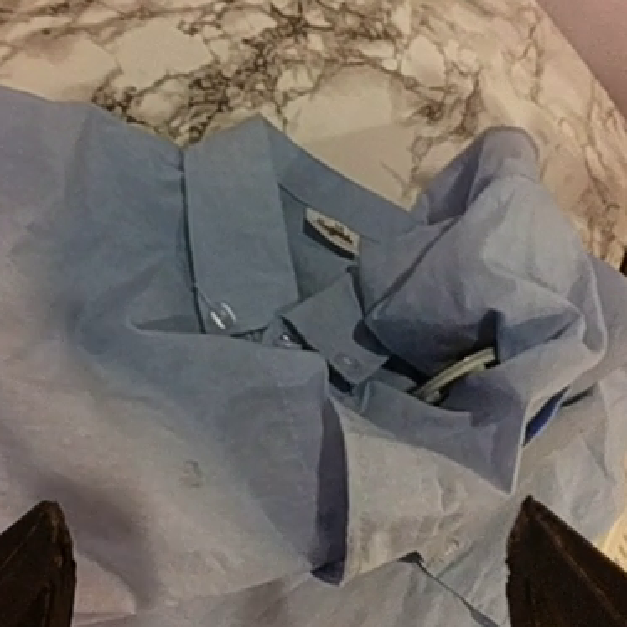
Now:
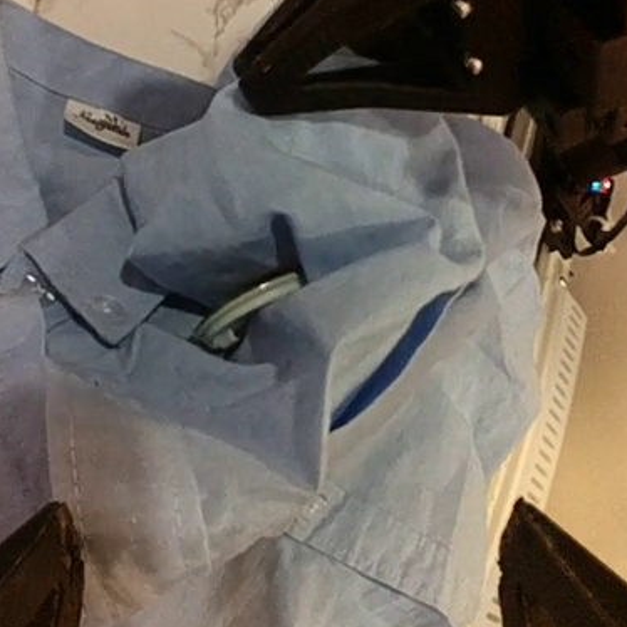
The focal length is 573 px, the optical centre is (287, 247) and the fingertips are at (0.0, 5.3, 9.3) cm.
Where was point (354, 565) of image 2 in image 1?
[470, 602]
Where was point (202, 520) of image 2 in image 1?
[440, 506]
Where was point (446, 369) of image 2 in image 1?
[559, 457]
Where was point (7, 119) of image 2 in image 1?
[276, 217]
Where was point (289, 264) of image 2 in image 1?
[488, 340]
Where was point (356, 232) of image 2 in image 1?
[535, 323]
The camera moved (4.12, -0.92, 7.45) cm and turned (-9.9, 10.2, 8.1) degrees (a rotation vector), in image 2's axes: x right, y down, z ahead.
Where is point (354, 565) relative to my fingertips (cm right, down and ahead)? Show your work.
Match in image 1: (470, 602)
Lens distortion: too large to triangulate
Estimated depth ≈ 21.9 cm
Right of the camera ≈ 2.9 cm
Down from the camera ≈ 13.7 cm
Offset = (right, down, depth) - fingertips = (2.9, 13.7, 21.9) - (0.0, 5.3, 9.3) = (2.9, 8.4, 12.6) cm
If I closed now, would that point be between the fingertips? no
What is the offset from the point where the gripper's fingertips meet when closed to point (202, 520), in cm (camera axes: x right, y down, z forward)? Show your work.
Match in image 1: (440, 506)
Lens distortion: too large to triangulate
Estimated depth ≈ 9.9 cm
Right of the camera ≈ -1.6 cm
Down from the camera ≈ 5.2 cm
Offset = (right, down, depth) - fingertips = (-1.6, 5.2, 9.9) - (0.0, 5.3, 9.3) = (-1.6, -0.1, 0.6) cm
If I closed now, would that point be between the fingertips? maybe
